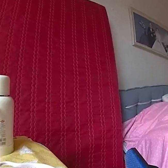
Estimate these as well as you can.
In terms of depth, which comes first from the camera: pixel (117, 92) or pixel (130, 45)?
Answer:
Pixel (117, 92)
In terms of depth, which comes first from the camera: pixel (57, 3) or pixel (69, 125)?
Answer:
Pixel (69, 125)
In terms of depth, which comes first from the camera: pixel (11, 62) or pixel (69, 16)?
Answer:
Pixel (11, 62)
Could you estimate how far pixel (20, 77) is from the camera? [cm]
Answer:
Roughly 99 centimeters
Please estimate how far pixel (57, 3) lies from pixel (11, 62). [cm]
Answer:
Roughly 73 centimeters
